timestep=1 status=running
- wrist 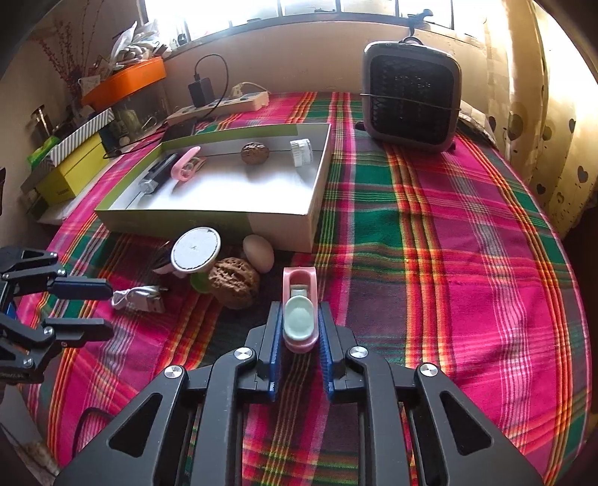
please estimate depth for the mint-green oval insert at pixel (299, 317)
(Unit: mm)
107 mm

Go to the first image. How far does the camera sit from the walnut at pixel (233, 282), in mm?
119 mm

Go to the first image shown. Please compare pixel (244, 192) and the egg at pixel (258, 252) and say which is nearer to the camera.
The egg at pixel (258, 252)

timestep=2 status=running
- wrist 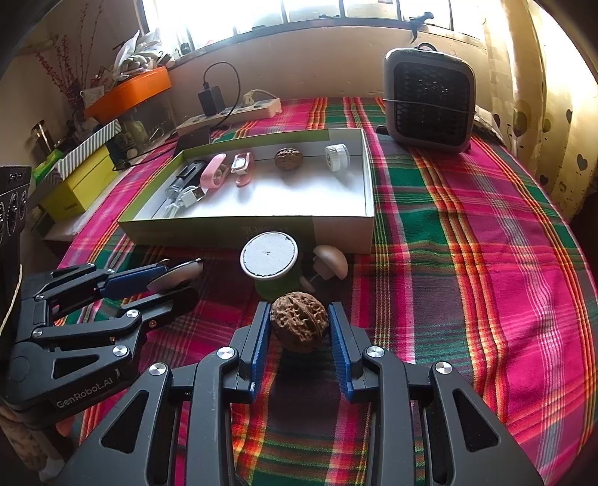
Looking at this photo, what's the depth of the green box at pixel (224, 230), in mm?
160 mm

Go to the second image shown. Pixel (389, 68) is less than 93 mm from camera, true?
No

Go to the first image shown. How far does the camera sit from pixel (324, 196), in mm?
192 mm

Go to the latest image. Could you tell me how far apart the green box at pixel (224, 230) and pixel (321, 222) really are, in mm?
71 mm

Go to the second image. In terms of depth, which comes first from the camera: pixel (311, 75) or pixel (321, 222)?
Pixel (321, 222)

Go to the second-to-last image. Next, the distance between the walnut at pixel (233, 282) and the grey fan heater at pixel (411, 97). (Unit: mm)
249 mm

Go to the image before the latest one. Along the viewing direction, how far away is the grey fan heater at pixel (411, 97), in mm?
184 mm

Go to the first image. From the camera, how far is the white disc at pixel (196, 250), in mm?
128 mm

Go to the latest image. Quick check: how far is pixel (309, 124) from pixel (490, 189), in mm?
288 mm

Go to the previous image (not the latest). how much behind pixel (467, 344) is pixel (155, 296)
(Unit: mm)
35 mm

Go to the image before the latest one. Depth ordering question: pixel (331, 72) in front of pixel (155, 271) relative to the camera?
No

